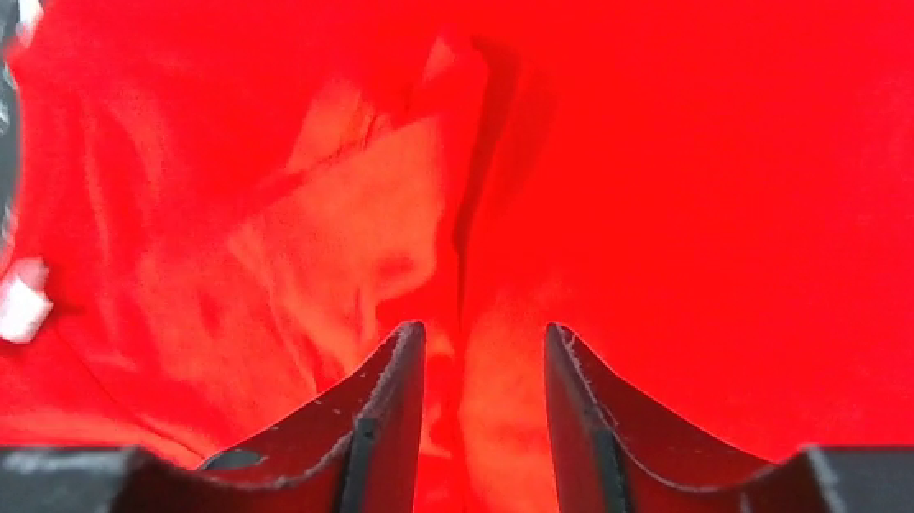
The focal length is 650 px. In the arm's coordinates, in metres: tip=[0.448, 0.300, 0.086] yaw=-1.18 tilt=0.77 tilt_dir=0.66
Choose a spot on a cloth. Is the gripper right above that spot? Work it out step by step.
Cloth: at (668, 106)
Spot straight below the gripper: (535, 286)
Offset right in the image ≈ 0.042 m
Offset up in the image ≈ 0.057 m
Image right, in the arm's axes = (cos(yaw), sin(yaw)) = (cos(-1.18), sin(-1.18)) = (0.381, -0.925)
Image up, in the arm's axes = (-sin(yaw), cos(yaw)) = (0.925, 0.381)
Move = offset right × image right + offset up × image up = 0.042 × (0.381, -0.925) + 0.057 × (0.925, 0.381) = (0.069, -0.017) m
New position = tip + move = (0.448, 0.300) + (0.069, -0.017) = (0.517, 0.283) m
Distance to move = √(0.069² + (-0.017)²) = 0.071 m
Lined up (within 0.02 m)? 0.071 ≥ 0.02, so no
